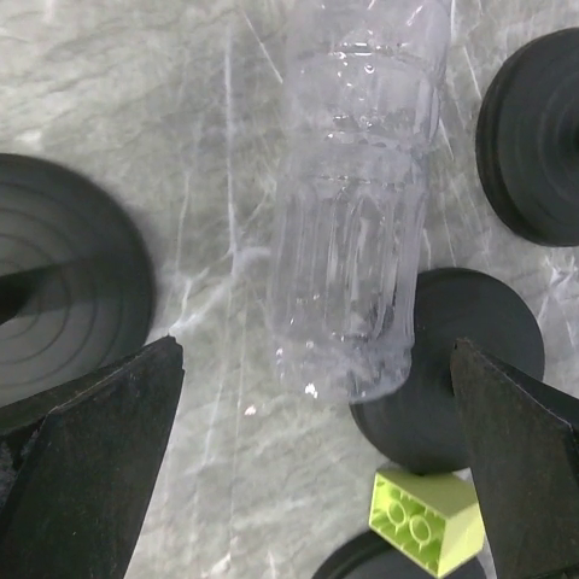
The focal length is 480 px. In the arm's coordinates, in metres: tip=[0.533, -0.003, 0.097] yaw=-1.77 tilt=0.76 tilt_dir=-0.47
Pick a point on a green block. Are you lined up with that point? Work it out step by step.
Green block: at (426, 515)
Going straight down, the gripper lands at: (302, 328)
Offset right in the picture ≈ 0.065 m
Offset up in the picture ≈ -0.104 m
Picture right, in the arm's axes = (cos(yaw), sin(yaw)) = (cos(-1.77), sin(-1.77)) = (-0.198, -0.980)
Picture up, in the arm's axes = (-sin(yaw), cos(yaw)) = (0.980, -0.198)
Move = offset right · picture right + offset up · picture up = 0.065 · (-0.198, -0.980) + (-0.104) · (0.980, -0.198) = (-0.115, -0.043) m
Goal = tip + move = (0.533, -0.003) + (-0.115, -0.043) = (0.418, -0.046) m
Length of the move = √((-0.115)² + (-0.043)²) = 0.123 m
Lined up (within 0.02 m)? 0.123 ≥ 0.02, so no
